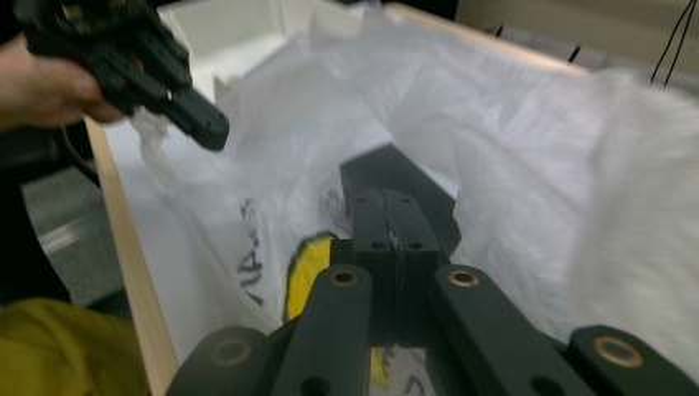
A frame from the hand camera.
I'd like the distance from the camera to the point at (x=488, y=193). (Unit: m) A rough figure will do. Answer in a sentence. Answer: It's about 0.31 m away.
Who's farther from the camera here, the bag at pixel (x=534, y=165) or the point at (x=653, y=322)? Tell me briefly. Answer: The bag at pixel (x=534, y=165).
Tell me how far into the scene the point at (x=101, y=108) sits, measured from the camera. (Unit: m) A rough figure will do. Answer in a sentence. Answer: That's 0.26 m.
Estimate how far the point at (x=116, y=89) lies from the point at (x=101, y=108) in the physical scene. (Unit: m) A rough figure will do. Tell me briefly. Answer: ~0.06 m
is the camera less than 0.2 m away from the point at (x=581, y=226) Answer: No.
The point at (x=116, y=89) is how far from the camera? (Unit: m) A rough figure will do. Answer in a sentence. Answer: The camera is 0.22 m from the point at (x=116, y=89).
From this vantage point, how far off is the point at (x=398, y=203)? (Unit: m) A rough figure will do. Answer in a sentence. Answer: I'd estimate 0.12 m.
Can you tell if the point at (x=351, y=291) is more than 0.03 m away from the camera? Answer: Yes.
